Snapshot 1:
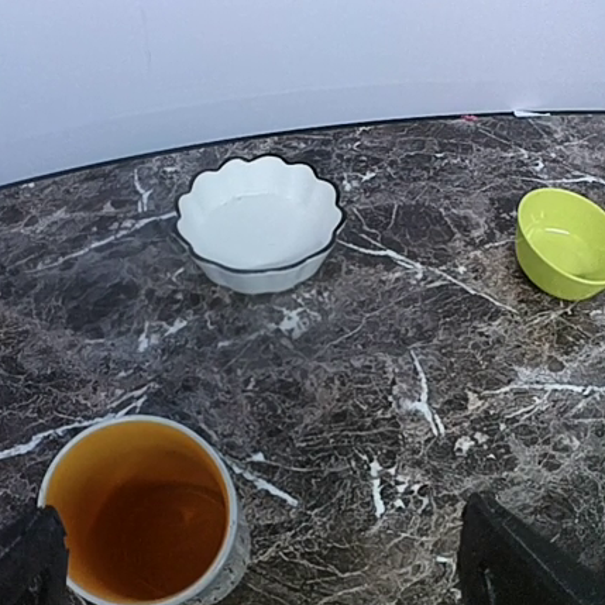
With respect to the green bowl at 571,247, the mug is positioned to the left in the frame.
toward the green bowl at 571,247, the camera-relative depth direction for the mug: farther
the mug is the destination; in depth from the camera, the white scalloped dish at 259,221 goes closer
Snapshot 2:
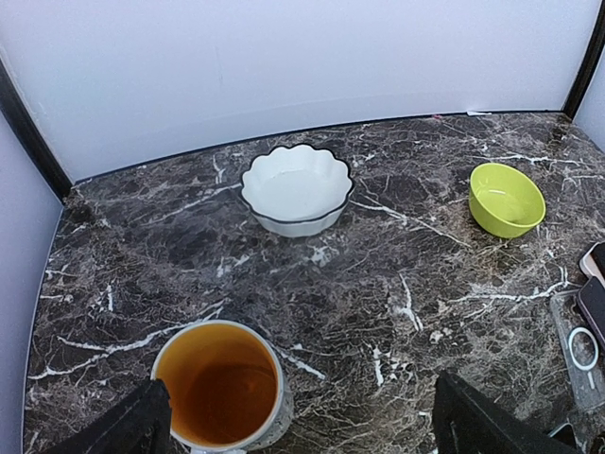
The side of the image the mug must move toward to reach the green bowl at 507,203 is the right.
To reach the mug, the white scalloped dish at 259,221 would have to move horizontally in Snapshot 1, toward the left.
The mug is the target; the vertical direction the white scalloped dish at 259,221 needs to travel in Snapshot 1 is down.
